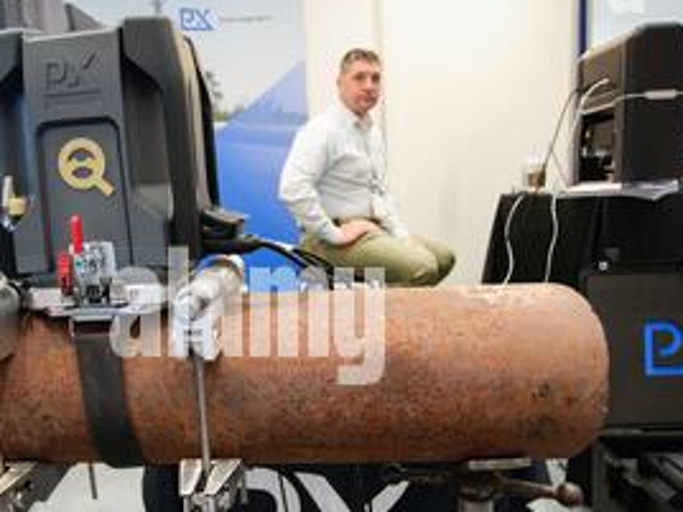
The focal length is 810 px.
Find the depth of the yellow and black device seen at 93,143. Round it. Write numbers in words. One hundred eight centimetres
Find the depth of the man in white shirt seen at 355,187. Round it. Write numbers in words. Three hundred twenty-two centimetres
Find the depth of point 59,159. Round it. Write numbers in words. One hundred ten centimetres
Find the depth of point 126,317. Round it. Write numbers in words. One hundred seven centimetres
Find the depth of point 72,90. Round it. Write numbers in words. One hundred seven centimetres
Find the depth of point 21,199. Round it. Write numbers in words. One hundred twelve centimetres
